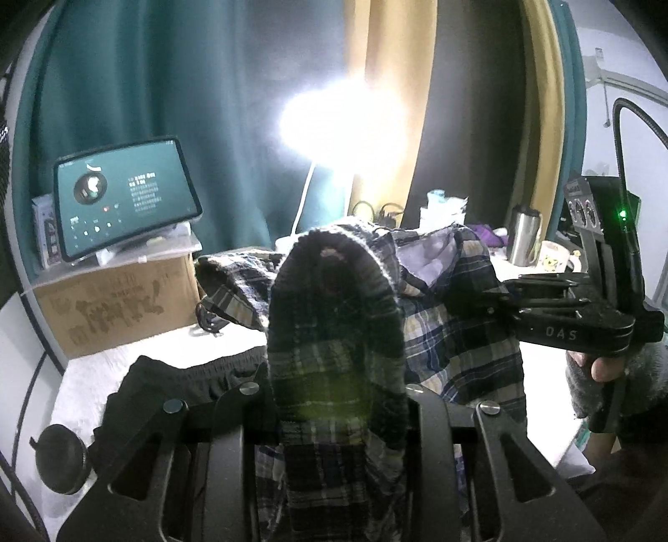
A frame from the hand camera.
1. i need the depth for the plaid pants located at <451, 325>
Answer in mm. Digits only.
164
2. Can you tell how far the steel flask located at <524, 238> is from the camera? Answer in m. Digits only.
0.533
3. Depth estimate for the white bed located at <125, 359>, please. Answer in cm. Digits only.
26.3
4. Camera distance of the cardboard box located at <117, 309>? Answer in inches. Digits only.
10.5
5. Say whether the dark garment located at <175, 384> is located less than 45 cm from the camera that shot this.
Yes
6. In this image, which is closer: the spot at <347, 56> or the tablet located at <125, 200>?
tablet located at <125, 200>
